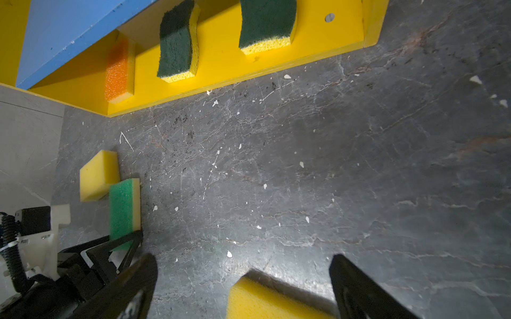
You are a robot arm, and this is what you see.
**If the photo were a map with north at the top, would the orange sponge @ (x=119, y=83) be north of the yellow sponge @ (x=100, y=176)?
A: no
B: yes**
B

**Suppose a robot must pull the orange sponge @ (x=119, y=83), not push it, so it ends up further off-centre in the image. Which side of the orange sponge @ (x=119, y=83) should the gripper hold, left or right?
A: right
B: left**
B

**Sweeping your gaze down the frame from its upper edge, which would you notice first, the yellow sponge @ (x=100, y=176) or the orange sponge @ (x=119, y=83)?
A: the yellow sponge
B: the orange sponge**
B

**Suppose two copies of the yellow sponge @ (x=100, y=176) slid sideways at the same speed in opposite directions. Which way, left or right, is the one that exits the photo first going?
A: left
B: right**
A

